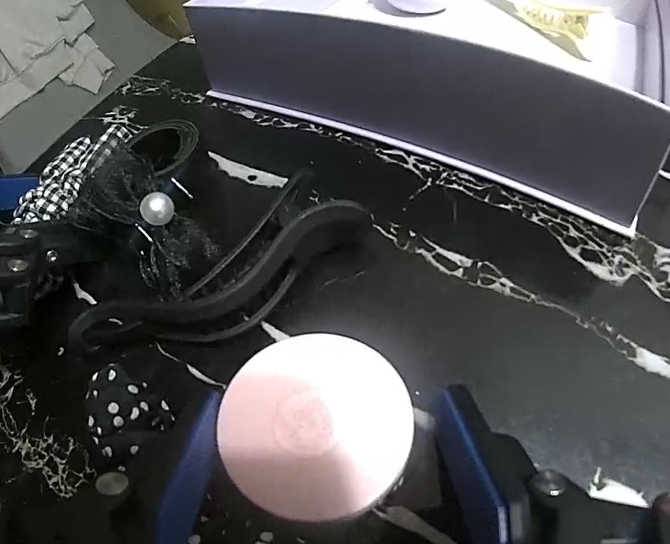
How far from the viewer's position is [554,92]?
12.7 centimetres

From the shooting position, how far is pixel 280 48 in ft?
0.595

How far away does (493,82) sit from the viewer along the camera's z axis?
13.9 centimetres

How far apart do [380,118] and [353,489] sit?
145 mm

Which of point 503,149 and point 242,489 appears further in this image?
point 503,149

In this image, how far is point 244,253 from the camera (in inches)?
5.71

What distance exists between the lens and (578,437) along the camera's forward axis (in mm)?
114

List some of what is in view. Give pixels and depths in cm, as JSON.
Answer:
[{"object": "pink round case", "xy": [317, 433], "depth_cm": 10.4}]

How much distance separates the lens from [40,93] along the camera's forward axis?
651 millimetres

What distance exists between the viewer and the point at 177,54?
0.918 ft

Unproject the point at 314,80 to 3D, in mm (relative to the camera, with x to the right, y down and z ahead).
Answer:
(-9, -84, 187)

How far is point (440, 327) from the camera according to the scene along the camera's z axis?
14.1 cm

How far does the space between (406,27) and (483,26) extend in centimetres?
13.9

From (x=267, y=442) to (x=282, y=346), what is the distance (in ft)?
0.087

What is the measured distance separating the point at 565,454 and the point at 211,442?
3.90 inches

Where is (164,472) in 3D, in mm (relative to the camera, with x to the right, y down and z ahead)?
(-34, 40, 79)

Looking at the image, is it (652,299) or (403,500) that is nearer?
(403,500)

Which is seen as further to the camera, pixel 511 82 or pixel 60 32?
pixel 60 32
